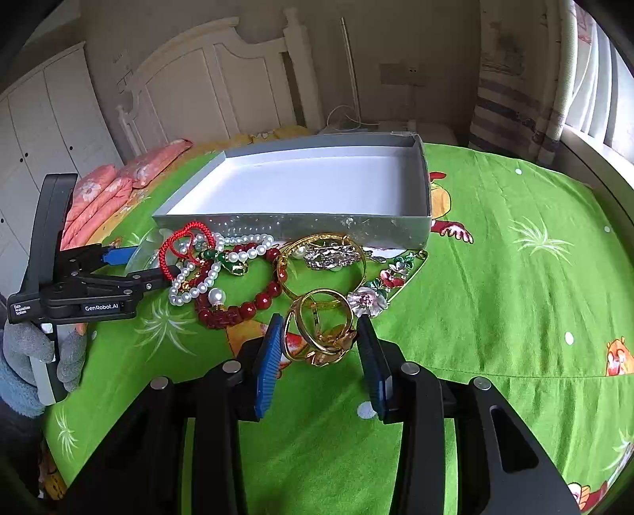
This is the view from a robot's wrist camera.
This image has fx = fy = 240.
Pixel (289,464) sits nine centimetres from the camera.
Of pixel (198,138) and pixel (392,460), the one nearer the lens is pixel (392,460).
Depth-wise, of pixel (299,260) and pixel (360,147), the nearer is pixel (299,260).
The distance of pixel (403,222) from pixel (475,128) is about sixty-five centimetres.
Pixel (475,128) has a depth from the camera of fifty-two centimetres.
